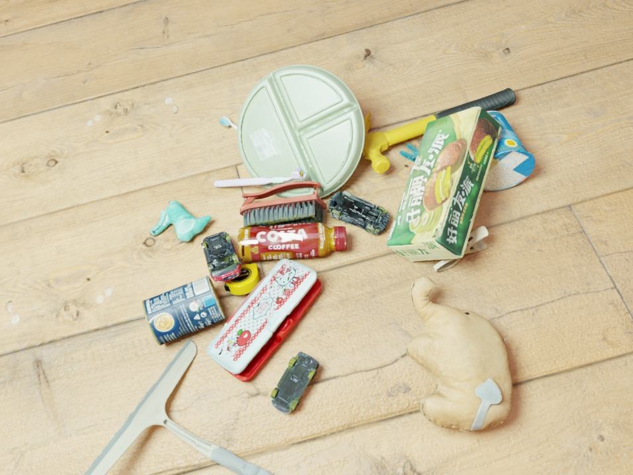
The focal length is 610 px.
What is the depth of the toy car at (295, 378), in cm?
88.8
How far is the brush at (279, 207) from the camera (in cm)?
100.8
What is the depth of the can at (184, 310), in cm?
93.9
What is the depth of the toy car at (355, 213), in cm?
101.1
